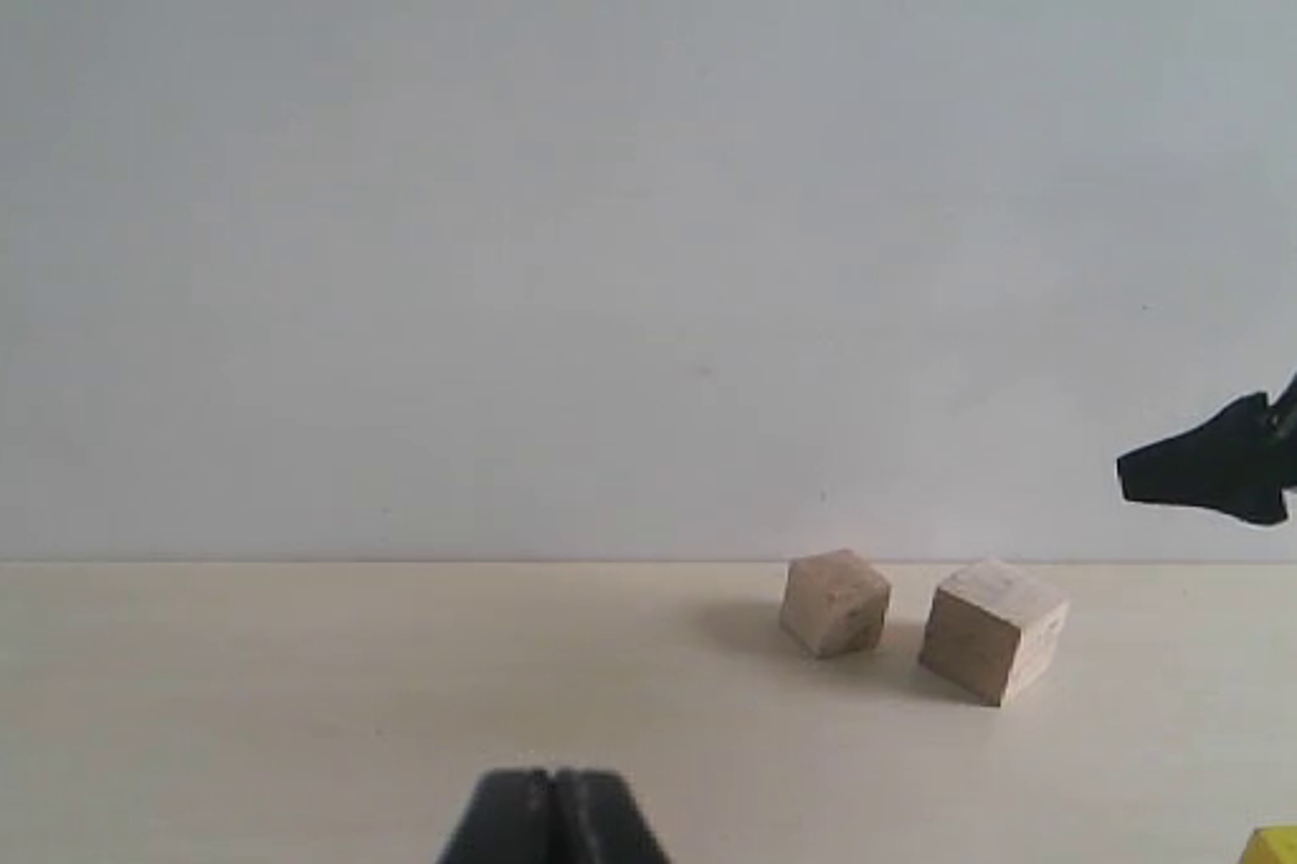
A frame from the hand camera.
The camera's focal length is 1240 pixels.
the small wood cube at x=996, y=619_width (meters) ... 0.072
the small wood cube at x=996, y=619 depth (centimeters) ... 62.6
